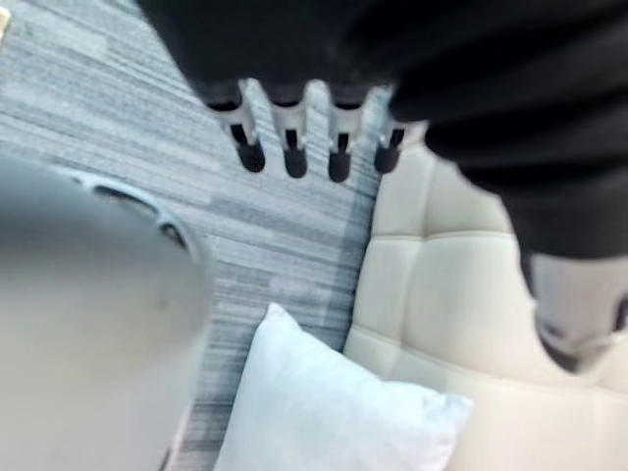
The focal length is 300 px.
> So how far away from us is point <198, 56> in this picture in mm?
86 mm
> What's the distance from my viewpoint to point <366, 64> in mm?
86 mm
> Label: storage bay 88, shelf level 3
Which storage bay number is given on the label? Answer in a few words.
Bay 88
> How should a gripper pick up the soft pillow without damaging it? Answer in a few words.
Pinch a corner gently
> Depth to point <291, 39>, please. [mm]
70 mm
> Point <449, 187> vs the white cushion @ <324, 412>: is the first one nearer the camera? Yes or no?
no
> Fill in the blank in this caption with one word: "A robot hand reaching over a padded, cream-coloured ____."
seat
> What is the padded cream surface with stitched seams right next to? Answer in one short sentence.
It is next to a pale pillow.
